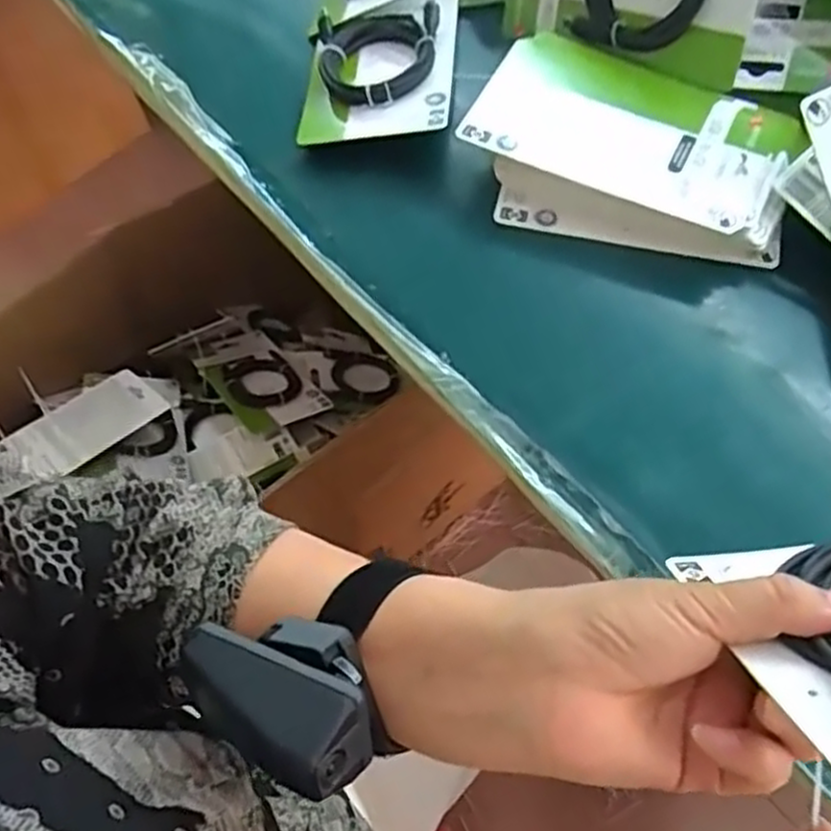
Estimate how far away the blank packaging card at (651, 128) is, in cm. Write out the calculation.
Edge pixels: (468, 110), (778, 220)
Physical size ≈ 20.9 cm
Apparent size = √((778 - 468)² + (220 - 110)²) = 329 px
Focal length ≈ 750 px
Distance = focal length · physical size / apparent size = 750 · 20.9 / 329 = 47.6 cm
